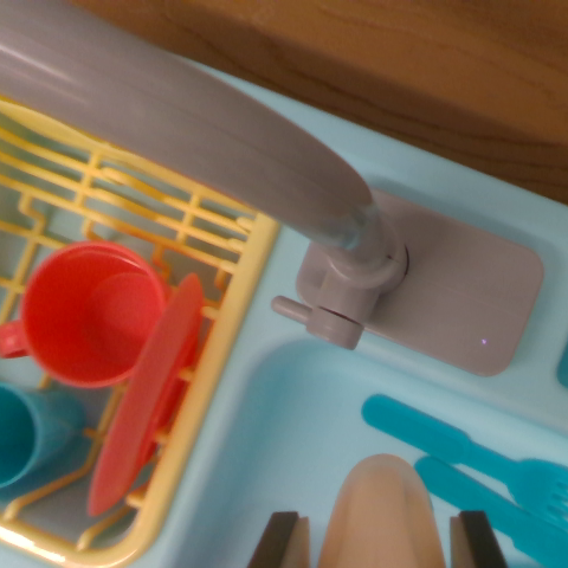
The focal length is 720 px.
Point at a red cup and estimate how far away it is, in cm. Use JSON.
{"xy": [86, 315], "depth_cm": 33.0}
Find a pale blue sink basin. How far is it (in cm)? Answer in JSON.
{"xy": [295, 415], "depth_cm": 33.6}
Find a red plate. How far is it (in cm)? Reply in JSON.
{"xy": [147, 397], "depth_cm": 25.1}
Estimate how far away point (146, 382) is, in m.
0.248
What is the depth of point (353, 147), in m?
0.285
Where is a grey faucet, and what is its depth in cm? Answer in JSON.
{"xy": [342, 278], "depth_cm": 22.1}
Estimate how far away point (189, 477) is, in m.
0.277
